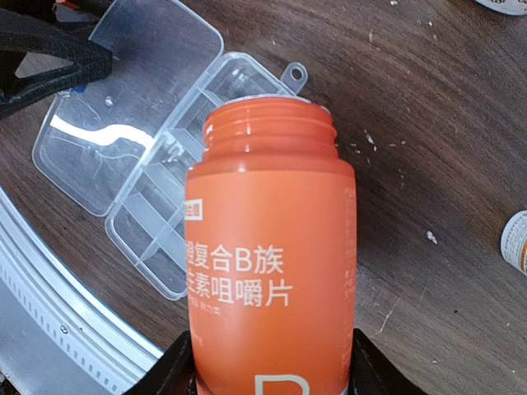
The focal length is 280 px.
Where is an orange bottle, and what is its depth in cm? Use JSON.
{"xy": [272, 201], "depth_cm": 6.1}
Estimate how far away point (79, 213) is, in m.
0.176
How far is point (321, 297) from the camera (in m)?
0.061
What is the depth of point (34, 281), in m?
0.209
